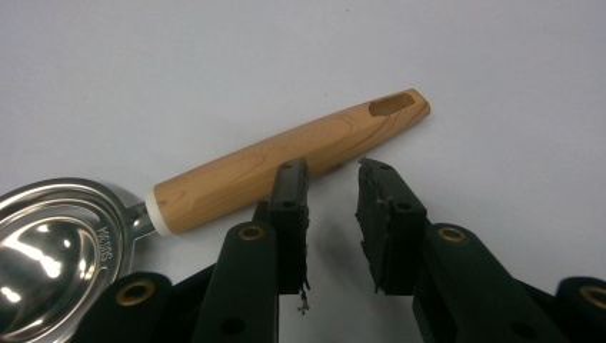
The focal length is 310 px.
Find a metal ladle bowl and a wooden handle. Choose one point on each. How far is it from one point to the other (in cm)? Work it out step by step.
Metal ladle bowl: pixel (70, 229), depth: about 11.9 cm
Wooden handle: pixel (227, 182), depth: about 11.4 cm
Gap across the image: about 6.5 cm
Depth gap = 11.9 - 11.4 = 0.5 cm
Straight-line distance = sqrt(gap across the image^2 + depth gap^2) = sqrt(6.5^2 + 0.5^2) = 6.5 cm
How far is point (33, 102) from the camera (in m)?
0.17
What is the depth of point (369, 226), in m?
0.09
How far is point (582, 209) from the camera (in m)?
0.12
